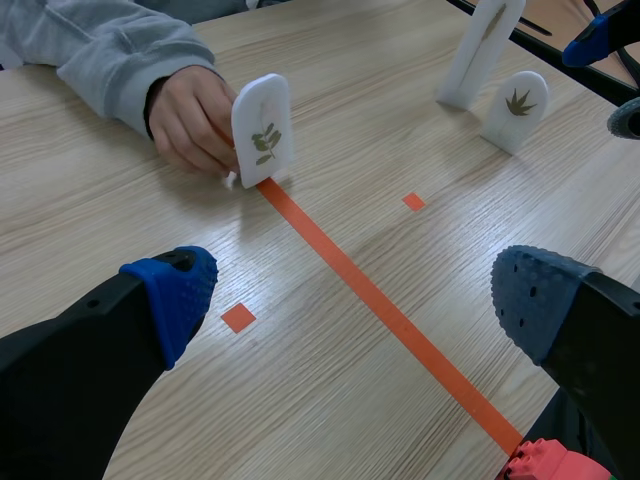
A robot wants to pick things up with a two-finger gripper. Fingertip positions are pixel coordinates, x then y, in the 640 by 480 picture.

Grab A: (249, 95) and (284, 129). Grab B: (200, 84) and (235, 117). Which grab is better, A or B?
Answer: A

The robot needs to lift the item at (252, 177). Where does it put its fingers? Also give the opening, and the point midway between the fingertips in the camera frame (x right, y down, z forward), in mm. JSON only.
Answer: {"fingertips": [[220, 137], [298, 97]], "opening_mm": 82, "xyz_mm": [-49, -106, 313]}

